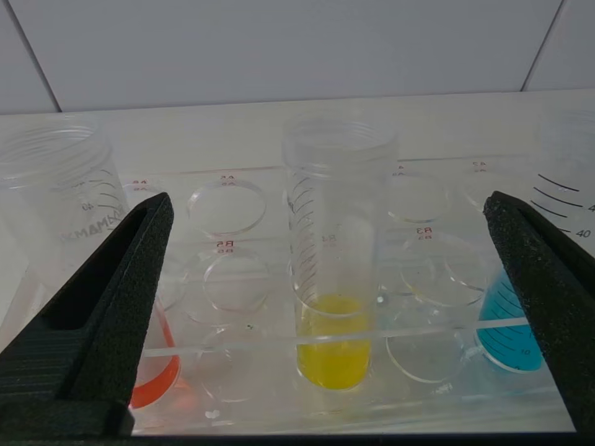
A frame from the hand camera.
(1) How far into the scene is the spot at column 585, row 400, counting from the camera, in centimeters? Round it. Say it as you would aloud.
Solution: eight centimetres
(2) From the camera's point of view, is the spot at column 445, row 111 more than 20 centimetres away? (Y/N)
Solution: Y
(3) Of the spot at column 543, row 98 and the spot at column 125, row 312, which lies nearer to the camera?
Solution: the spot at column 125, row 312
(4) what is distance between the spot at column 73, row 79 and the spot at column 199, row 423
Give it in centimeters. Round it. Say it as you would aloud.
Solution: twenty-seven centimetres
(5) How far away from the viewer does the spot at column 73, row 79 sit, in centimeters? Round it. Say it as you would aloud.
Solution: thirty-one centimetres
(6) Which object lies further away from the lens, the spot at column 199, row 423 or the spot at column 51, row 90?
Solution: the spot at column 51, row 90
